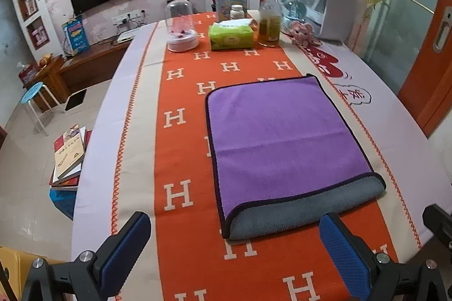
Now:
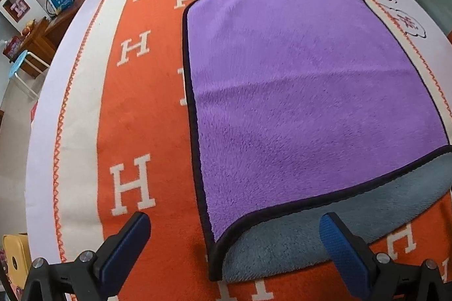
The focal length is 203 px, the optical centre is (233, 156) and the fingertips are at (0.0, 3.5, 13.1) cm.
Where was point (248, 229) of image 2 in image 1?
[241, 211]
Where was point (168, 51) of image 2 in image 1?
[198, 124]
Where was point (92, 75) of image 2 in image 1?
[144, 129]
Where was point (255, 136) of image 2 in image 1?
[245, 172]
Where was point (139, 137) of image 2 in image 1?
[183, 170]
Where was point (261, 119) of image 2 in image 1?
[249, 164]
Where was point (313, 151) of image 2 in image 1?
[274, 179]
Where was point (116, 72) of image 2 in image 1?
[163, 132]
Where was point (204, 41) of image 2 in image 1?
[219, 122]
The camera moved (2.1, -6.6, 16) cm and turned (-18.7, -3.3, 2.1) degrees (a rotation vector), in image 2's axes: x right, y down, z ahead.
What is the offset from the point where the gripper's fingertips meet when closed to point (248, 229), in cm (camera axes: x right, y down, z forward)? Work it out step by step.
Same point in image 1: (241, 211)
Lens distortion: small
Corrected for the turn = (241, 211) rotated by (18.7, 3.3, -2.1) degrees = (253, 143)
Disparity in y = 143 − 229 = -86 px
Pixels from centre = 143 − 156 = -13 px
Depth = (focal length × move down − pixels from centre × move ahead) / disparity = (203 × (-6.6) − (-13) × 16) / (-86) = (-1339.8 − (-208)) / (-86) = -1131.8 / (-86) = 13.2 cm
Right of the camera ≈ 1.1 cm
Down from the camera ≈ 5.0 cm
From the fingertips = (right, down, depth) − fingertips = (1.1, 5.0, 13.2) − (0.0, 3.5, 13.1) = (1.1, 1.5, 0.1) cm
Would the fingertips close on that exact spot? maybe
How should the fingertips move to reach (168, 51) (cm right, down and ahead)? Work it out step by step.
Same point in image 1: (198, 124)
Lens distortion: too large to triangulate
Estimated depth ≈ 20.0 cm
Right of the camera ≈ -7.3 cm
Down from the camera ≈ -12.1 cm
From the fingertips = (right, down, depth) − fingertips = (-7.3, -12.1, 20.0) − (0.0, 3.5, 13.1) = (-7.3, -15.6, 6.9) cm
Would the fingertips close on that exact spot? no
